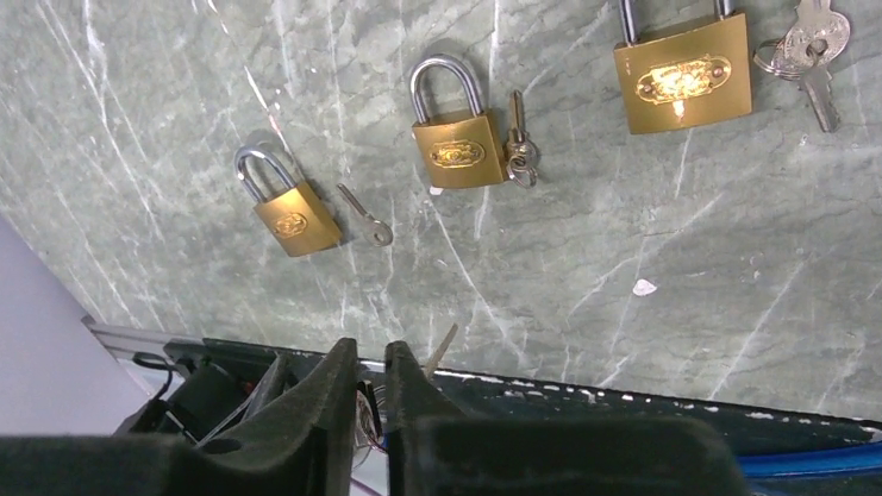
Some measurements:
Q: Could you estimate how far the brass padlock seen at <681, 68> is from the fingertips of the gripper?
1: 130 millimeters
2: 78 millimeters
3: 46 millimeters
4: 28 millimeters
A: 1: 130 millimeters
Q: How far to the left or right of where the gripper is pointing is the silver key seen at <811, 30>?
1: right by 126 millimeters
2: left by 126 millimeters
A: 1: right by 126 millimeters
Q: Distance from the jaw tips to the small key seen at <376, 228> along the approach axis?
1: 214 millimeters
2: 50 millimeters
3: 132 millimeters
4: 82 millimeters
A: 3: 132 millimeters
